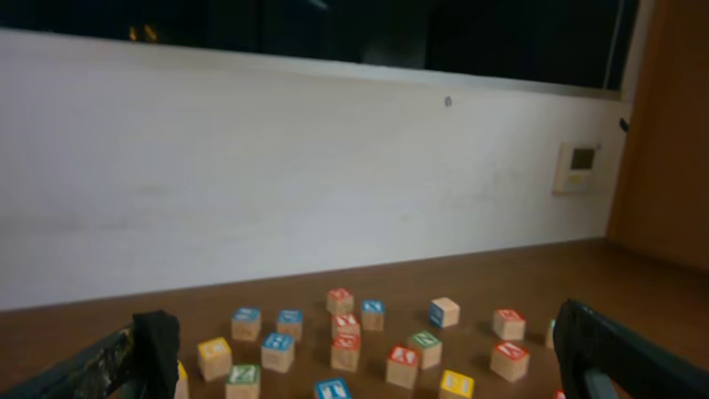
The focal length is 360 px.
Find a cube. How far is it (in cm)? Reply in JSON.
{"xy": [511, 356], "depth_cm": 42.9}
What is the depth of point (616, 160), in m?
0.95
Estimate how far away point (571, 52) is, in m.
0.86
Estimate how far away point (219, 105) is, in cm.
55.5
